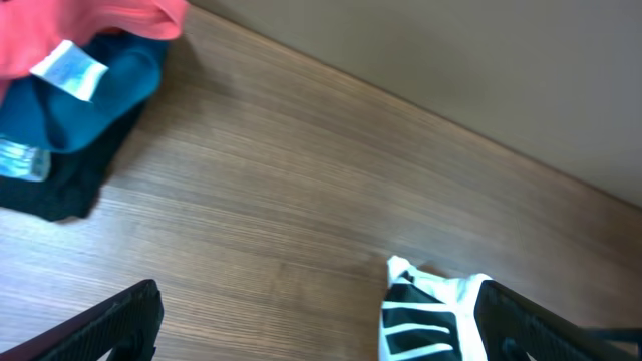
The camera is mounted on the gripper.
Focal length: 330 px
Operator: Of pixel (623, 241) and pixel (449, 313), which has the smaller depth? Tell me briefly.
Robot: Comparing pixel (623, 241) and pixel (449, 313), the smaller distance from the camera belongs to pixel (449, 313).
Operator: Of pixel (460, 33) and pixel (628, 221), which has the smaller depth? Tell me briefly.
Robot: Comparing pixel (460, 33) and pixel (628, 221), the smaller distance from the camera belongs to pixel (460, 33).
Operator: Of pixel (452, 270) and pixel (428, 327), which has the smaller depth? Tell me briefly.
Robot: Comparing pixel (452, 270) and pixel (428, 327), the smaller distance from the camera belongs to pixel (428, 327).
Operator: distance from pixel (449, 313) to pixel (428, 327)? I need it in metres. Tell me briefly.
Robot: Pixel (428, 327) lies at a distance from pixel (449, 313) of about 0.032 meters.
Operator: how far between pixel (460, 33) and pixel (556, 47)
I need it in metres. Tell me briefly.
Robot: Pixel (460, 33) and pixel (556, 47) are 0.101 meters apart.
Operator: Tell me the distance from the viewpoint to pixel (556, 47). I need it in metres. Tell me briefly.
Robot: From the viewpoint of this photo, pixel (556, 47) is 0.348 meters away.
